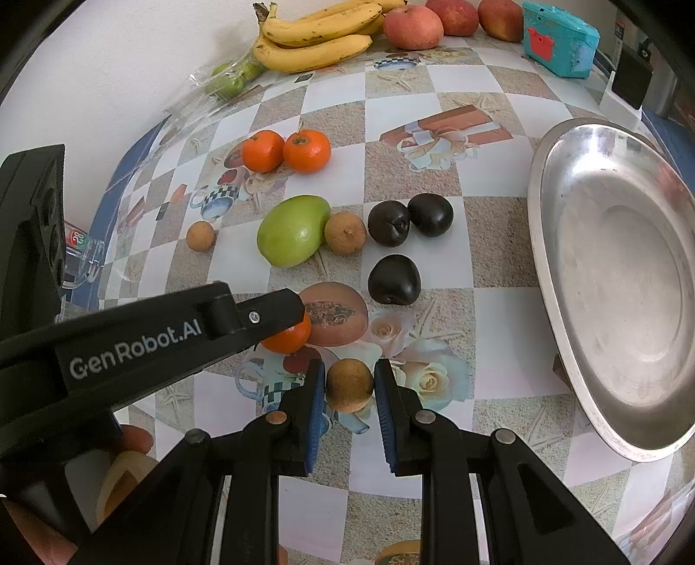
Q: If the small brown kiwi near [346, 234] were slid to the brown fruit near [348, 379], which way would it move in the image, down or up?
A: down
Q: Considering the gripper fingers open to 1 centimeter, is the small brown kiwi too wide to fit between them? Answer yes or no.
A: Yes.
